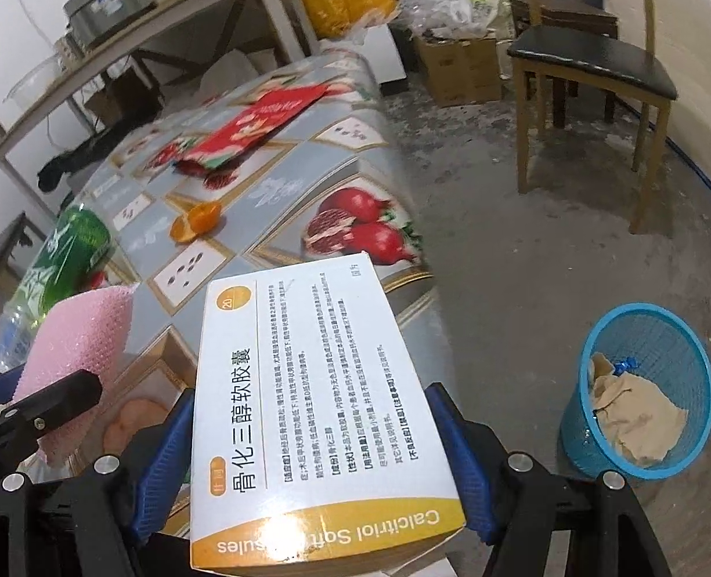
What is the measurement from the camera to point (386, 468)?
83 millimetres

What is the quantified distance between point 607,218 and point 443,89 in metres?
0.828

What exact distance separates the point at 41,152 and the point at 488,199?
5.981 ft

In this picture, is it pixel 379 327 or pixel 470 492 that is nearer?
pixel 470 492

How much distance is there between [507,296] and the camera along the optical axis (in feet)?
2.392

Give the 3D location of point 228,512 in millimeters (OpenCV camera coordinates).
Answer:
(-31, 57, 73)

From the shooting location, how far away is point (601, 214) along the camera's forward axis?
0.792 metres

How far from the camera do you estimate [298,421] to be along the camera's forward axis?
0.095m

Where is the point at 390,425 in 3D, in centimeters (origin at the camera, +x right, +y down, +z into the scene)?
(1.0, 3.7, 9.3)

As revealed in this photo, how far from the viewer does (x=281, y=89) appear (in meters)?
0.487

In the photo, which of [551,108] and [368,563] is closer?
[368,563]

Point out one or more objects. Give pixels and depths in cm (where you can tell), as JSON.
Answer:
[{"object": "shelf table", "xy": [129, 36], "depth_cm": 56.6}, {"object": "wooden chair", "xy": [594, 65]}, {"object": "blue mesh bin", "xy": [646, 389]}]

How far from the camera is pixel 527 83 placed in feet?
3.864

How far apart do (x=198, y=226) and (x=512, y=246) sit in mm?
736

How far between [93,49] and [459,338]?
118.1cm

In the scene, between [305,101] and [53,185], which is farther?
[53,185]

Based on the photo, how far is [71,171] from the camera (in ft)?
3.217

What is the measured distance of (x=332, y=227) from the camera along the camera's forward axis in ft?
0.800
